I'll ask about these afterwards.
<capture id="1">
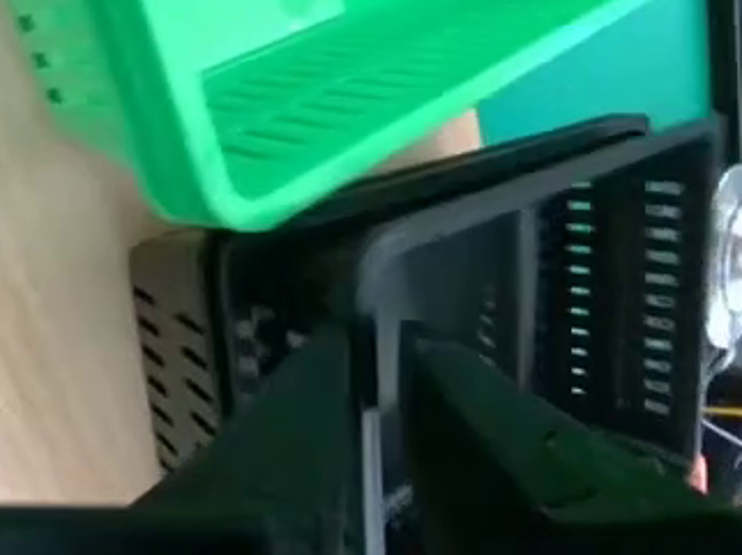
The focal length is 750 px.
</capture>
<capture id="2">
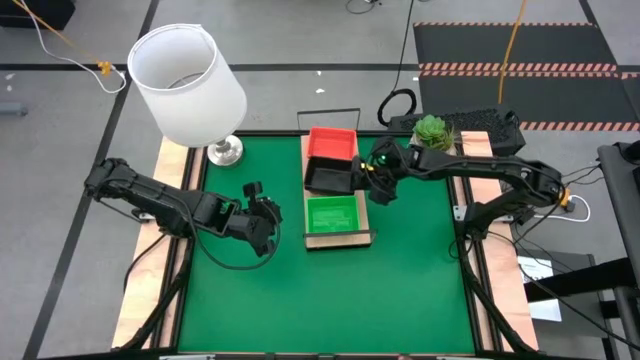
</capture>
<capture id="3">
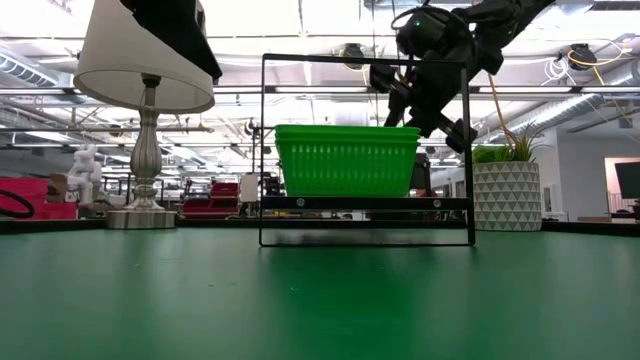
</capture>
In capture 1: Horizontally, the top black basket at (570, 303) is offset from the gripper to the right.
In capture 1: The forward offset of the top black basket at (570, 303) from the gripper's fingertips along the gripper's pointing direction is 118 millimeters.
